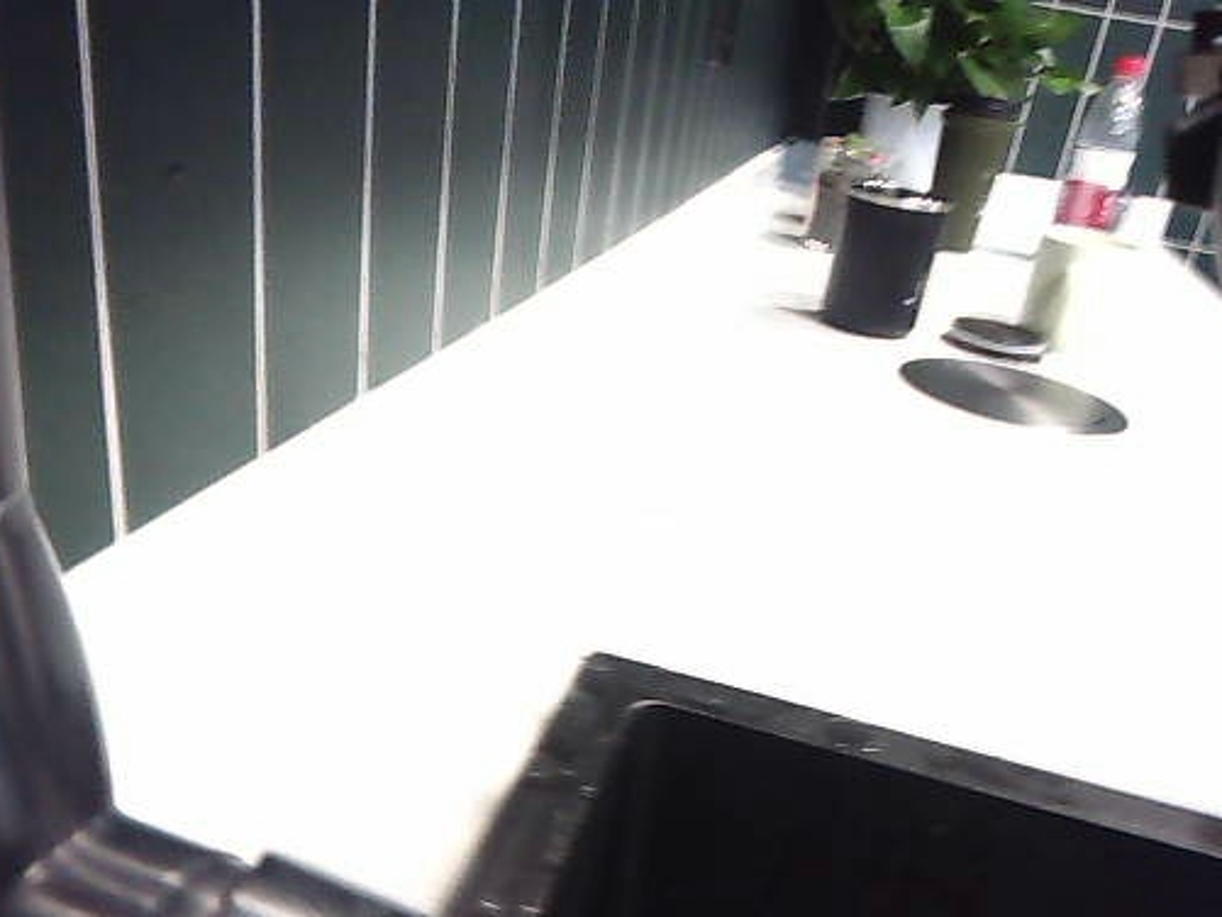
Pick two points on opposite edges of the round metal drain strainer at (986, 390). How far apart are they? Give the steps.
True size ≈ 15.8 cm
Endpoints: (901, 373), (1125, 418)
Size in pixels = √((1125 - 901)² + (418 - 373)²) = 228 px
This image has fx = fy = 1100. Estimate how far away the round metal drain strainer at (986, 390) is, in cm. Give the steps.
Distance = focal length × true size / size in pixels = 1100 × 15.8 / 228 = 76.2 cm
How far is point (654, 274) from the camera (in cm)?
100.2
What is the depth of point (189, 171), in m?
0.323
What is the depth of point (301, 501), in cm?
41.2
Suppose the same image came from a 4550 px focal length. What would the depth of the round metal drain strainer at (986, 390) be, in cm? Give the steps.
Distance = focal length × true size / size in pixels = 4550 × 15.8 / 228 = 315.3 cm
